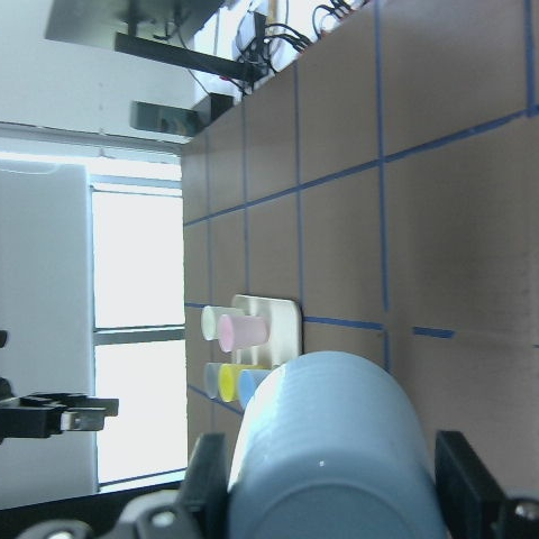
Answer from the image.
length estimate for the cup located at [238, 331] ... 10.4 centimeters
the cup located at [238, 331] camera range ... 102.1 centimeters
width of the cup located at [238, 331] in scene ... 6.5 centimeters
